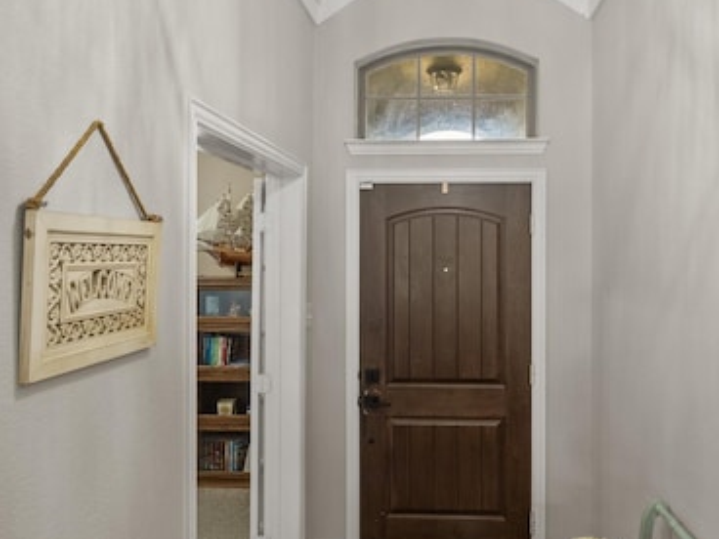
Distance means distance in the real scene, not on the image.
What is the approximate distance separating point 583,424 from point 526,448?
31 centimetres

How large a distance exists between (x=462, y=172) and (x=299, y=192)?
0.84 meters

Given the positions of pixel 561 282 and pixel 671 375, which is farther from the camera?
pixel 561 282

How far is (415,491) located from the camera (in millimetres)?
3714

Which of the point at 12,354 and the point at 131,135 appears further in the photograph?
the point at 131,135

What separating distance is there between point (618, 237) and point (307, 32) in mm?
1819

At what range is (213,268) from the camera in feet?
17.6

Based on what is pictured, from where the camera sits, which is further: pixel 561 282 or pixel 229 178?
pixel 229 178

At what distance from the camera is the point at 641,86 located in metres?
2.55

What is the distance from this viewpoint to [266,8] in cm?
283

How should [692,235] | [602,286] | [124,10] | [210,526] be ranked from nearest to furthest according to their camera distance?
1. [124,10]
2. [692,235]
3. [602,286]
4. [210,526]

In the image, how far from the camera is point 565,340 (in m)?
3.56

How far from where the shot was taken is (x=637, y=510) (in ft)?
8.50

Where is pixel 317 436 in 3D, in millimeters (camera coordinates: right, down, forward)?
(-211, 863, 3723)

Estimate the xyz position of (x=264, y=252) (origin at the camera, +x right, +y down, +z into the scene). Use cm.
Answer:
(-44, -8, 343)

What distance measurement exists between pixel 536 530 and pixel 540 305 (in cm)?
115

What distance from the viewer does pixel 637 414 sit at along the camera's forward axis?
260 centimetres

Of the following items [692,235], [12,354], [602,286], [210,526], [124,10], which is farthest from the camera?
[210,526]

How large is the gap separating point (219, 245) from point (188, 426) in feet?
10.6

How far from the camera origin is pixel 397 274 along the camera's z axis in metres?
3.69

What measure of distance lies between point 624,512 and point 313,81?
2.51 meters

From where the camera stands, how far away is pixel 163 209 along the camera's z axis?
192 centimetres

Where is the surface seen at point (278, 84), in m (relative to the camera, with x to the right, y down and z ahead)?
(-0.33, -0.77, 3.00)
